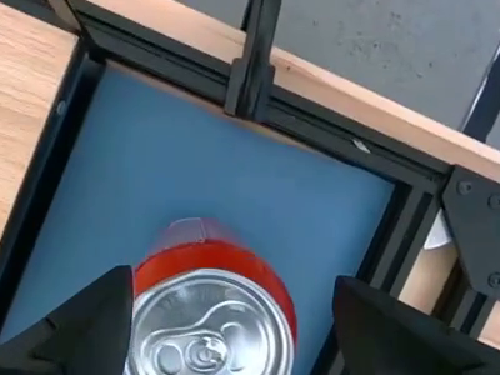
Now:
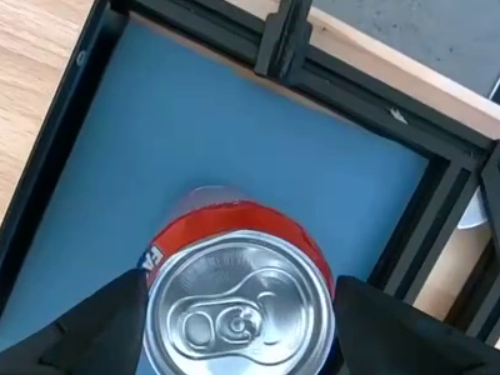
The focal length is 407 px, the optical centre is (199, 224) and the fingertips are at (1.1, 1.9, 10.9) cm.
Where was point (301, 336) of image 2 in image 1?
[264, 363]
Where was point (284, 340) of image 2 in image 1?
[248, 366]
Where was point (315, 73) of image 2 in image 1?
[281, 109]
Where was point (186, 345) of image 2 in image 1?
out of view
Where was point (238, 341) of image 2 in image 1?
[205, 370]
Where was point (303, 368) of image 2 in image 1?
out of view
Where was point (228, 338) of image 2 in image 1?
[196, 367]
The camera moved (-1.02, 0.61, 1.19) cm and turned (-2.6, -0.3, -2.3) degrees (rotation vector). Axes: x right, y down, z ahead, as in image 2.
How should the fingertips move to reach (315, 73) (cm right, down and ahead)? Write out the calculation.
Match in image 1: (281, 109)
Lens distortion: small
Without the rotation = (281, 109) rotated by (2.6, 0.3, 2.3) degrees = (289, 92)
Parallax in x = 289 − 315 = -26 px
Pixels from centre = 289 − 199 = 90 px
Depth = (focal length × move right − pixels from centre × move ahead) / parallax = (407 × (-1.02) − 90 × 1.19) / (-26) = (-415.14 − 107.1) / (-26) = -522.24 / (-26) = 20.1 cm
Right of the camera = (x − centre x) × depth / focal length = (315 − 199) × 20.1 / 407 = 5.7 cm
Down from the camera = (y − centre y) × depth / focal length = (73 − 224) × 20.1 / 407 = -7.5 cm
Offset = (right, down, depth) − fingertips = (5.7, -7.5, 20.1) − (1.1, 1.9, 10.9) = (4.6, -9.4, 9.2) cm
Between the fingers? no
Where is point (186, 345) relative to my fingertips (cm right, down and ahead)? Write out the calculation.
Match in image 1: out of view, so can't triangulate
Depth by eye ≈ 10.6 cm
Right of the camera = (x − centre x) × depth / focal length = (186 − 199) × 10.6 / 407 = -0.3 cm
Down from the camera = (y − centre y) × depth / focal length = (345 − 224) × 10.6 / 407 = 3.2 cm
Offset = (right, down, depth) − fingertips = (-0.3, 3.2, 10.6) − (1.1, 1.9, 10.9) = (-1.4, 1.3, -0.3) cm
Between the fingers? maybe
